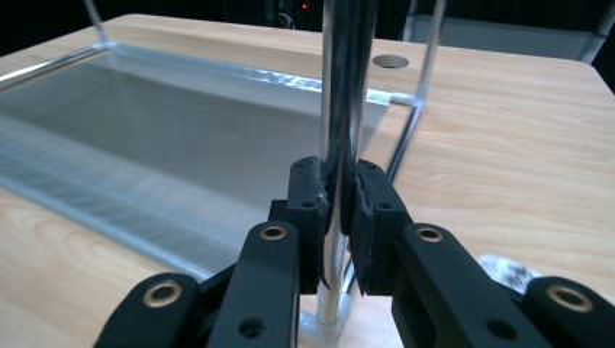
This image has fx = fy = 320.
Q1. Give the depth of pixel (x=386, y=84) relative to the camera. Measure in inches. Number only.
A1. 14.8

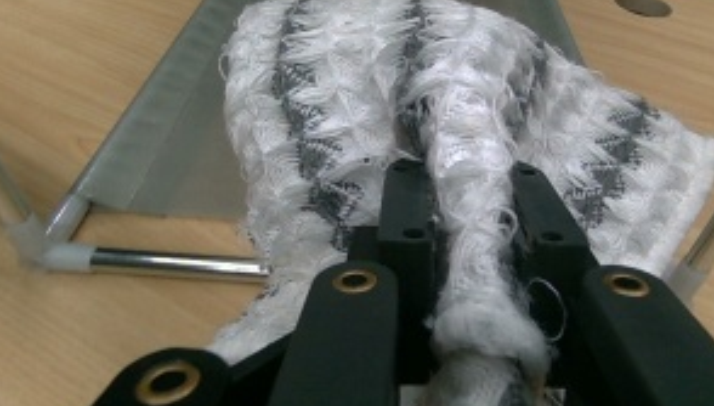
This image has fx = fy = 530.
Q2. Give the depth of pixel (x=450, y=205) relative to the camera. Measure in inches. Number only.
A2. 3.6

